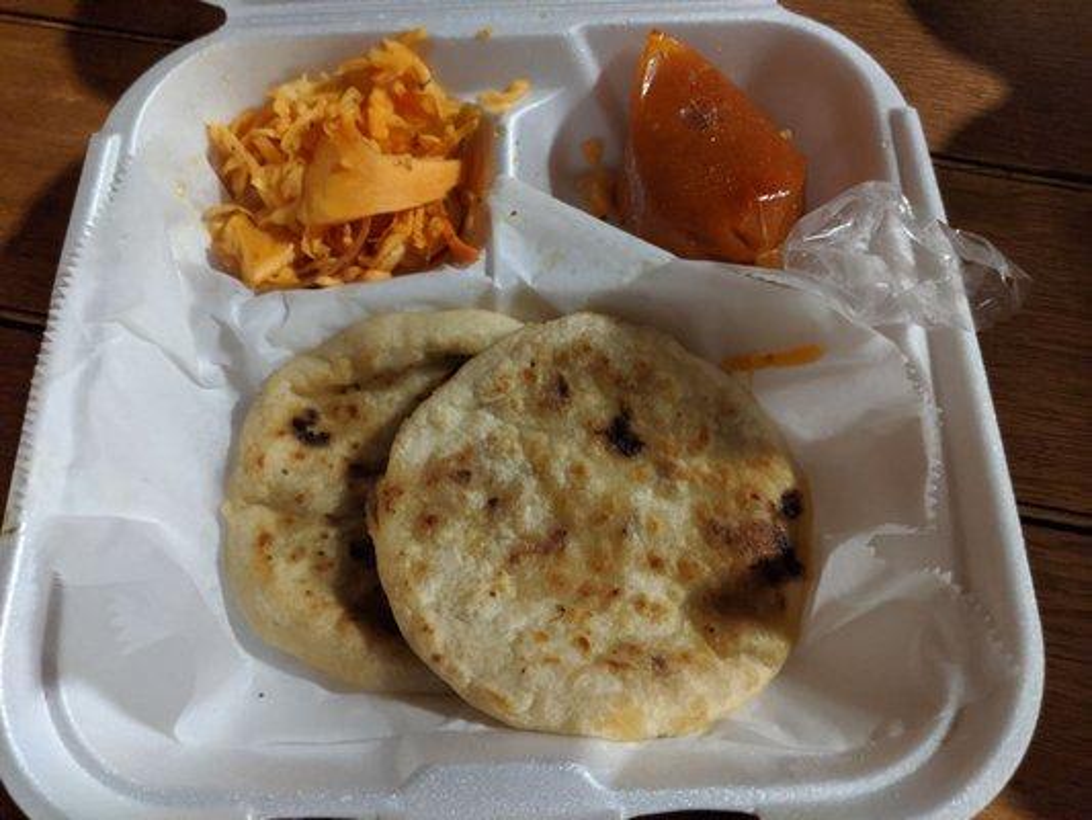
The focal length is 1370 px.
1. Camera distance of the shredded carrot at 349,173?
Approximately 37.6 centimeters
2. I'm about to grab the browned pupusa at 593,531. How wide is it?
Approximately 10.7 centimeters
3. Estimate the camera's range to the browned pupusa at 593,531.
Approximately 33.0 centimeters
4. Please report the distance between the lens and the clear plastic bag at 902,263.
Approximately 34.0 centimeters
